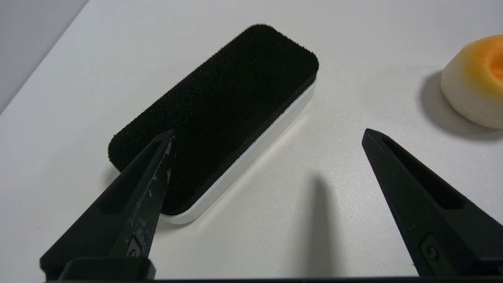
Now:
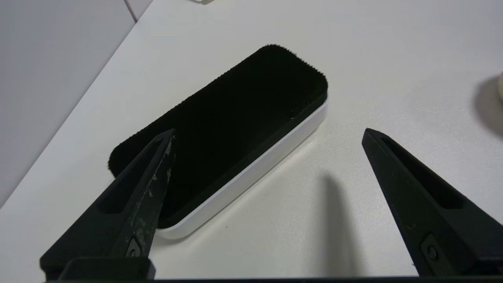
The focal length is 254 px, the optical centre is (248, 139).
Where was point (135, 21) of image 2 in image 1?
out of view
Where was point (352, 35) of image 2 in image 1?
[317, 22]
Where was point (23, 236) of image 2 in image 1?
out of view
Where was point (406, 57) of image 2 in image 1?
[366, 48]
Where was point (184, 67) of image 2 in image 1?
[144, 45]
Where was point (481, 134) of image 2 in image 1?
[423, 125]
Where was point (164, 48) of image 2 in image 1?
[123, 23]
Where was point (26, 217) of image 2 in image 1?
out of view
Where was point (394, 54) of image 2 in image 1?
[355, 44]
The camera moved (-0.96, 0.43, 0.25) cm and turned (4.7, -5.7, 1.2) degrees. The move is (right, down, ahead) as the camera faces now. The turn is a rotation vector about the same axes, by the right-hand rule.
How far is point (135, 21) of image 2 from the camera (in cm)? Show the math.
In image 1: out of view, so can't triangulate
Depth by eye ≈ 23.5 cm
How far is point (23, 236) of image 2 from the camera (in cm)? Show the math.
In image 1: out of view, so can't triangulate
Depth by eye ≈ 14.6 cm
